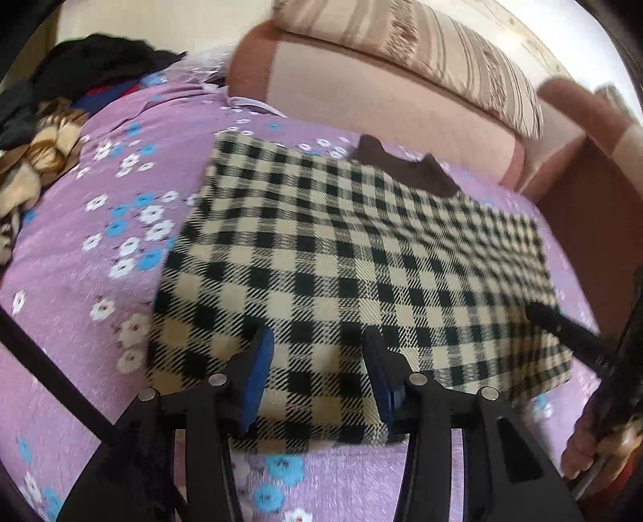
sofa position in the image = 362,92
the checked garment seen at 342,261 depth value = 16.2 cm
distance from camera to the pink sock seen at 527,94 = not visible
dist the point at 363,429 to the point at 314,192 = 19.2 cm
